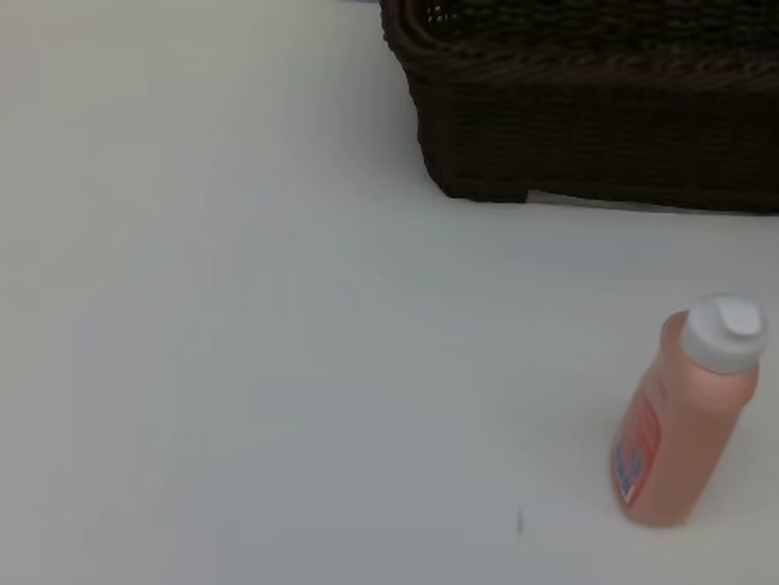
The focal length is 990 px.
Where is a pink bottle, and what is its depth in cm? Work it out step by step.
Pixel: (684, 417)
Opposite edges: (637, 387), (732, 428)
Apparent span = sqrt((732 - 637)**2 + (428 - 387)**2) = 103 px
True span ~ 3.9 cm
Depth = focal length * true span / apparent span = 990 * 3.9 / 103 = 37.5 cm
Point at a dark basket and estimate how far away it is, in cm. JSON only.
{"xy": [637, 113], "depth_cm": 46.3}
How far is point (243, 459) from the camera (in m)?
0.430
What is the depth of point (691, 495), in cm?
39.1
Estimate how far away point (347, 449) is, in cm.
43.4
